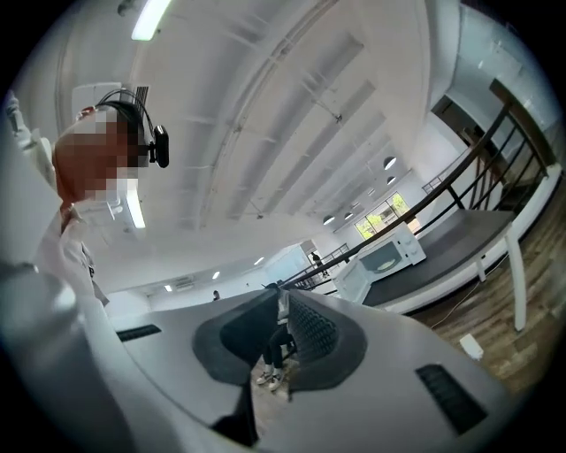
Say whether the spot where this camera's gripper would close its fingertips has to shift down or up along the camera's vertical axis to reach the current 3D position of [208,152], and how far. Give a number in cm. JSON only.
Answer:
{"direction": "up", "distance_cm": 145.7}

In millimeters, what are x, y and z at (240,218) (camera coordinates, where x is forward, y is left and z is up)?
(4734, 1501, 276)

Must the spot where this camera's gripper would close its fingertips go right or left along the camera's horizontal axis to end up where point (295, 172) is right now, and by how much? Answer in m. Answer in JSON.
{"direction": "right", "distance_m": 0.503}

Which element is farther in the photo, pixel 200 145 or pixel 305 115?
pixel 305 115

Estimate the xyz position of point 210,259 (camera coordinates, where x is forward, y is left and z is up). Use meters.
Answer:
(3.751, 2.150, -1.036)

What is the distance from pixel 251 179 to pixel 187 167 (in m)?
1.75

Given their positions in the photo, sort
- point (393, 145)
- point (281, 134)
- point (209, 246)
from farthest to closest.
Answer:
point (393, 145), point (209, 246), point (281, 134)

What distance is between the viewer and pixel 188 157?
206.8 cm

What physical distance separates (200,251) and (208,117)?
3489mm

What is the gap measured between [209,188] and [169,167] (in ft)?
3.23

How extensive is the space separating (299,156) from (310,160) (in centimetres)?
49.6

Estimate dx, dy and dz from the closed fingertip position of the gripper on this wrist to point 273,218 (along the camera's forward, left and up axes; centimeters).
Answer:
(577.4, 33.8, 35.0)

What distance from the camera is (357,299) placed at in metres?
0.71

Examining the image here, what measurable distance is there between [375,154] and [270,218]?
5.64 meters

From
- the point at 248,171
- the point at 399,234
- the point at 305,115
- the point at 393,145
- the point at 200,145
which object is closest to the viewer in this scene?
the point at 399,234

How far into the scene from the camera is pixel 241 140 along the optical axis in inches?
97.44

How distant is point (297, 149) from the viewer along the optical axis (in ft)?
11.60

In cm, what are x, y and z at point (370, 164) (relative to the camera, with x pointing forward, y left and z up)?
(540.7, -423.5, 294.8)

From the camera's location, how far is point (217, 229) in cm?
431.4

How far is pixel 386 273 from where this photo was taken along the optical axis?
810 mm

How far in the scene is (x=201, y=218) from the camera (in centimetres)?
346.0

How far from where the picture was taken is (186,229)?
367.5 centimetres

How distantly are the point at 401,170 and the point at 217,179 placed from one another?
868.1 centimetres

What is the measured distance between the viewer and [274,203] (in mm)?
5340

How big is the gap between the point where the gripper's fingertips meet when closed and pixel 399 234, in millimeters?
990

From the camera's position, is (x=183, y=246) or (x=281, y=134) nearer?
(x=281, y=134)

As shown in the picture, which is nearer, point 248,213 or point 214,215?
point 214,215
